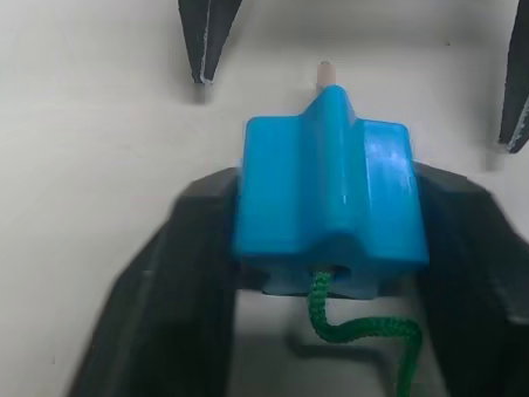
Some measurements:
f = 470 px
1. Need depth of the sky blue block from the camera. I need it in cm.
Around 7.3 centimeters.
2. 8 centimeters of clearance, enough for the sky blue block? Return a boolean.
True
